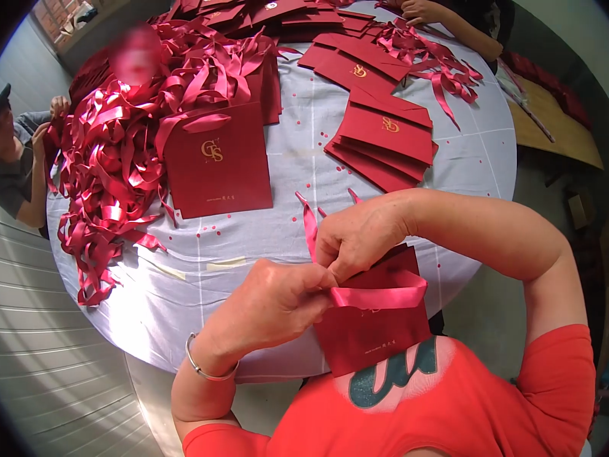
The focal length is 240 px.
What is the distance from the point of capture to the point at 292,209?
1.006 ft

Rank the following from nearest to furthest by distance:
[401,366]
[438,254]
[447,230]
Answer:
[447,230] → [401,366] → [438,254]

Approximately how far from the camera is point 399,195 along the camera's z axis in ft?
0.615

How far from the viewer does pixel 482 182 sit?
12.09 inches

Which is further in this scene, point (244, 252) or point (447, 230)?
point (244, 252)

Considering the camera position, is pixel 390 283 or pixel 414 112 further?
pixel 414 112

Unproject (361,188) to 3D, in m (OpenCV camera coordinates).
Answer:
(0.076, -0.055, 0.308)

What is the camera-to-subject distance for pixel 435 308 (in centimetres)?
27.1

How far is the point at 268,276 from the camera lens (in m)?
0.175

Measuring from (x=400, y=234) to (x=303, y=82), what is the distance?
0.322 m

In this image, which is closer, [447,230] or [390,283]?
[447,230]

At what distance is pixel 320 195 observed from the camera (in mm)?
310

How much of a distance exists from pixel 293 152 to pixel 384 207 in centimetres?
18.2

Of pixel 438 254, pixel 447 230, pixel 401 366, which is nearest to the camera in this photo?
pixel 447 230

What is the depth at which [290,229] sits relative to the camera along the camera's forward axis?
0.302 meters

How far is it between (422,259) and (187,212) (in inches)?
13.22

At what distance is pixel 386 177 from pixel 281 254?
6.94 inches

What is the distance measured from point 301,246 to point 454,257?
221 mm

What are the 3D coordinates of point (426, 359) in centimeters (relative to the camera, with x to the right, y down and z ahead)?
(13.5, 14.7, 20.7)

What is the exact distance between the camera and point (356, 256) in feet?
0.624

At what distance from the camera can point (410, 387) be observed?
0.585 ft

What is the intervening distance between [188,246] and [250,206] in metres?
0.107

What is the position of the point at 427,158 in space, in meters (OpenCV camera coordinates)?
(0.173, -0.100, 0.288)
